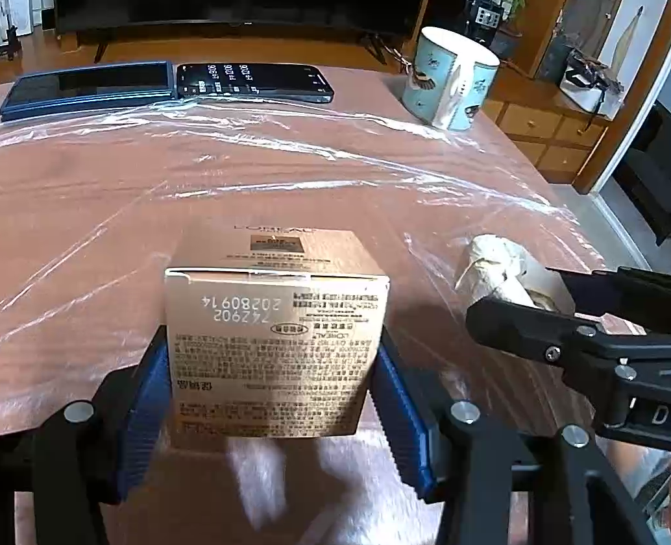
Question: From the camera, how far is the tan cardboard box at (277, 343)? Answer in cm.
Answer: ~10.1 centimetres

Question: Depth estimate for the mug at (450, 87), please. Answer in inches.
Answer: ~13.0 inches

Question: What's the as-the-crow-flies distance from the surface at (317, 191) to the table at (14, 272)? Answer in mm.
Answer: ~199 millimetres

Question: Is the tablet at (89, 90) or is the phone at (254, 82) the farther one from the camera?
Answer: the phone

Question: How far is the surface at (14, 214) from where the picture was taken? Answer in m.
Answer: ~0.188 metres

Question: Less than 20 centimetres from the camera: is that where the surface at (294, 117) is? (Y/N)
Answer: N

